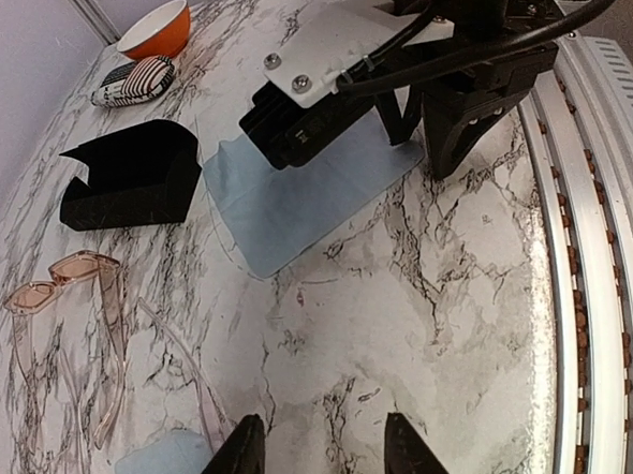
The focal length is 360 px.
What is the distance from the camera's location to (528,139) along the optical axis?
217 millimetres

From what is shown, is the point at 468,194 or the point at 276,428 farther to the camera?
the point at 468,194

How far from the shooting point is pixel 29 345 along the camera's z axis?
280 mm

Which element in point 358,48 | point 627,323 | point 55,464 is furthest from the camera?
point 55,464

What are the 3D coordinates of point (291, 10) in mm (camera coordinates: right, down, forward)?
(-32, -286, 396)

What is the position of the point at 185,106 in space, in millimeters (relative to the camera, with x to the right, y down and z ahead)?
(-142, -141, 358)

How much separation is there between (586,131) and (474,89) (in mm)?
149

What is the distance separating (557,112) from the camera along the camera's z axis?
0.717ft

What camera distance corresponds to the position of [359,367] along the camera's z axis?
184 millimetres

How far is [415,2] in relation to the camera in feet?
0.425

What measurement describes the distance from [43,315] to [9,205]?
30.6 cm

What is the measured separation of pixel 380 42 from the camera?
12.0cm

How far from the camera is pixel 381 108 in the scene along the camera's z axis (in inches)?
8.16

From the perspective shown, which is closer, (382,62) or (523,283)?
(382,62)

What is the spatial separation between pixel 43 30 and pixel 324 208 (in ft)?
2.399

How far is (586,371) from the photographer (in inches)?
5.70

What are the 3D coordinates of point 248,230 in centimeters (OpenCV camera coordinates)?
(-4.8, -0.5, 25.1)

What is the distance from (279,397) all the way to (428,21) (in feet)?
0.656

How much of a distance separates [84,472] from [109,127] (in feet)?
1.301

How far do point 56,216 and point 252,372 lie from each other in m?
0.337

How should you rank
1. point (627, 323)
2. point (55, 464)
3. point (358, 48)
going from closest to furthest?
point (358, 48)
point (627, 323)
point (55, 464)

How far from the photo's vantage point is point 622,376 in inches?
5.25
